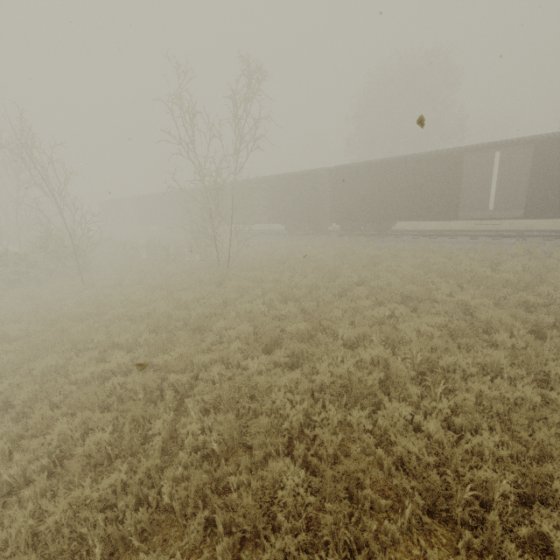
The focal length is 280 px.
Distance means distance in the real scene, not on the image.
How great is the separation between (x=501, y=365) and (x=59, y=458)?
8.80m

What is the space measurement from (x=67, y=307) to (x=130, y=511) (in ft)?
37.8

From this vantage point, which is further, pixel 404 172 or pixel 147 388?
pixel 404 172

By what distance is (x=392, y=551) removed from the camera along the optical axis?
11.3ft

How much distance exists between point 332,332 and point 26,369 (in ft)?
28.8

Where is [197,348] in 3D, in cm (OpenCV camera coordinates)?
(-235, 195, 795)

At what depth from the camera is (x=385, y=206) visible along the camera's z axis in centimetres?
1780

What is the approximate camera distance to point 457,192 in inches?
602

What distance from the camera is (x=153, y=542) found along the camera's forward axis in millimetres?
3785

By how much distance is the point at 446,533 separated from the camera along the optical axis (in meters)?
3.56

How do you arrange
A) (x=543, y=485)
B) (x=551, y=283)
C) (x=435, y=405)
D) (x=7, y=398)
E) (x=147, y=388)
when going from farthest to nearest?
(x=551, y=283)
(x=7, y=398)
(x=147, y=388)
(x=435, y=405)
(x=543, y=485)

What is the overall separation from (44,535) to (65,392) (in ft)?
12.6

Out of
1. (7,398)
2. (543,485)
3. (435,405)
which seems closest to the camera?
(543,485)

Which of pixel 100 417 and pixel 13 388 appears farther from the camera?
pixel 13 388

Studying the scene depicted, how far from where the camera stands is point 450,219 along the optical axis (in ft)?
51.8

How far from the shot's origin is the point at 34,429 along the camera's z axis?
5.52m

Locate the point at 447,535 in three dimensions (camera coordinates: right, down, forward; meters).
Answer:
(2.12, 3.23, 3.55)

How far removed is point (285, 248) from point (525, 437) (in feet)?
54.7

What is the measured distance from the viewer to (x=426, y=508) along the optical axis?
3.71 metres

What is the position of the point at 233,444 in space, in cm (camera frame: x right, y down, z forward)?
(-85, 298, 508)

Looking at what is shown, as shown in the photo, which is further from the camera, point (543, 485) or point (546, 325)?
point (546, 325)

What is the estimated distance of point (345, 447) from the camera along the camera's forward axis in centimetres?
487
